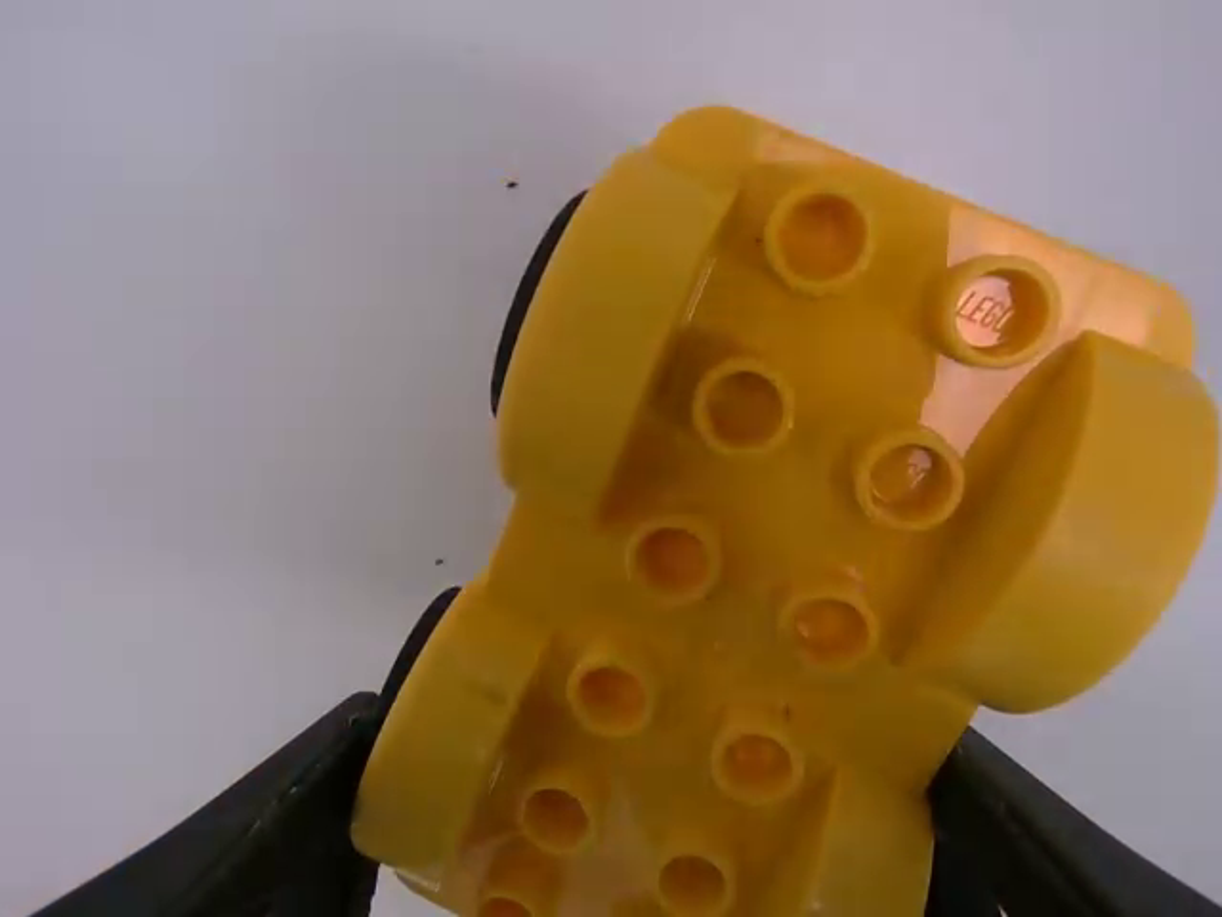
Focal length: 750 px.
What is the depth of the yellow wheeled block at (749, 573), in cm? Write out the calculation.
Actual span: about 5.4 cm
Edges: (502, 474), (1066, 700)
Apparent span = sqrt((1066 - 502)^2 + (700 - 474)^2) = 608 px
Depth = focal length * actual span / apparent span = 750 * 5.4 / 608 = 6.7 cm
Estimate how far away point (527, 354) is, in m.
0.06
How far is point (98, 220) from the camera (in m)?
0.13
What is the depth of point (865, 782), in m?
0.07
